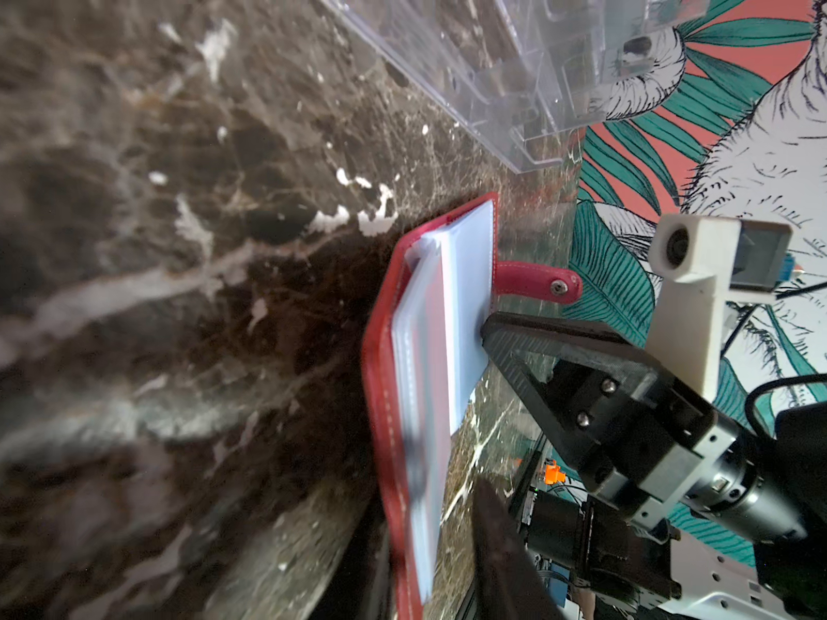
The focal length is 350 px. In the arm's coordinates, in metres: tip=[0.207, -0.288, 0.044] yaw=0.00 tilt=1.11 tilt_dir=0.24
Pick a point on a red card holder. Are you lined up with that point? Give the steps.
Red card holder: pixel (519, 278)
Where the gripper would land if it went straight down: (416, 495)
Offset right in the image ≈ 0.140 m
Offset up in the image ≈ 0.031 m
Image right, in the arm's axes = (cos(yaw), sin(yaw)) = (cos(0.00), sin(0.00)) = (1.000, 0.000)
Image up, in the arm's axes = (-sin(yaw), cos(yaw)) = (0.000, 1.000)
Move = offset right × image right + offset up × image up = 0.140 × (1.000, 0.000) + 0.031 × (0.000, 1.000) = (0.140, 0.031) m
Target = tip + move = (0.207, -0.288) + (0.140, 0.031) = (0.347, -0.257) m
Distance to move = √(0.140² + 0.031²) = 0.143 m
Lined up (within 0.02 m)? 0.143 ≥ 0.02, so no
